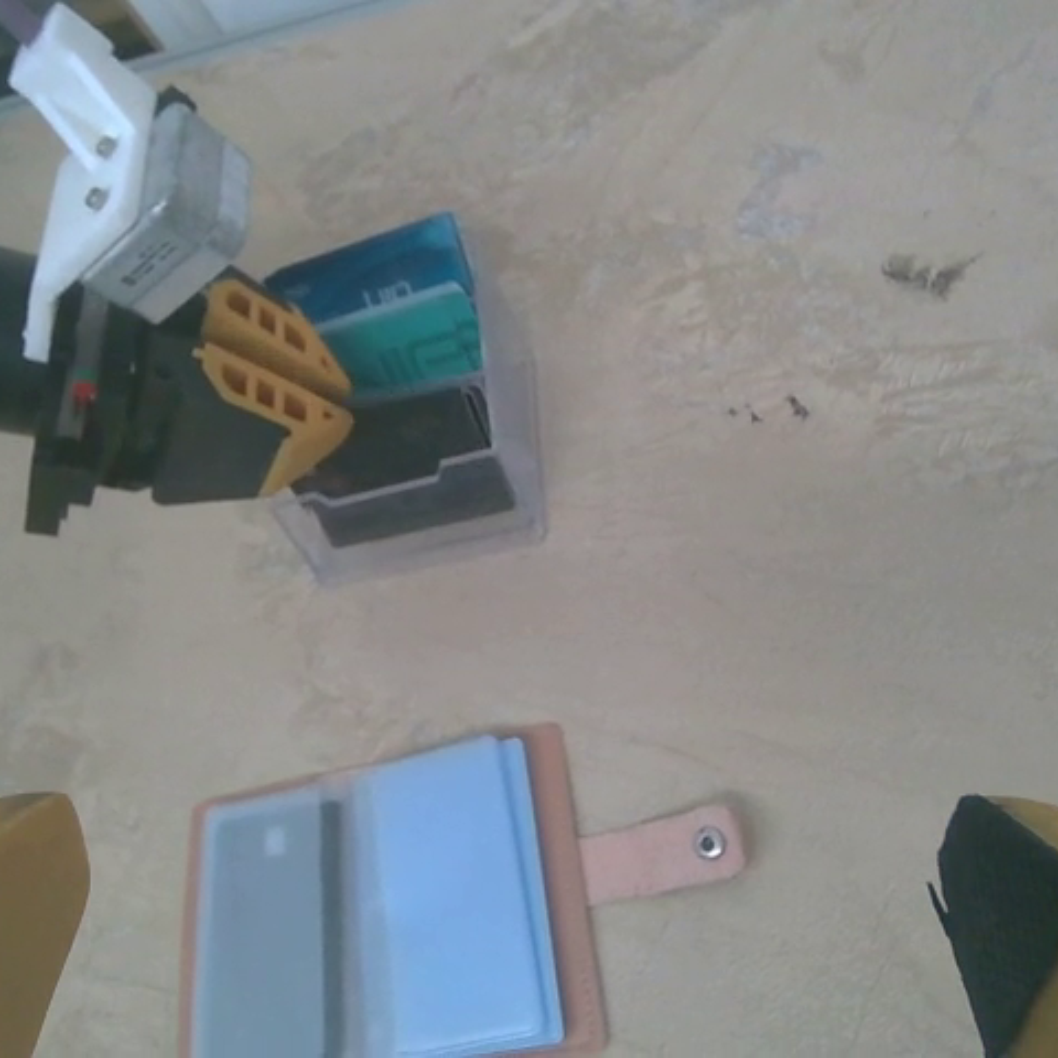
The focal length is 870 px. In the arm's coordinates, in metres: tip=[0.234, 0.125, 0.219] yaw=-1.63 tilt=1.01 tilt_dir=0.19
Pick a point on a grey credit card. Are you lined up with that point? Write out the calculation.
Grey credit card: pixel (263, 926)
Going straight down, the gripper lands at: (762, 940)
Error right in the image ~ -0.178 m
Error up in the image ~ 0.005 m
Image right, in the arm's axes = (cos(yaw), sin(yaw)) = (cos(-1.63), sin(-1.63)) = (-0.059, -0.998)
Image up, in the arm's axes = (-sin(yaw), cos(yaw)) = (0.998, -0.059)
Move = error right * image right + error up * image up = -0.178 * (-0.059, -0.998) + 0.005 * (0.998, -0.059) = (0.015, 0.177) m
Target = tip + move = (0.234, 0.125) + (0.015, 0.177) = (0.249, 0.302) m
Distance to move = sqrt(0.015**2 + 0.177**2) = 0.178 m
Lined up (within 0.02 m)? 0.178 >= 0.02, so no
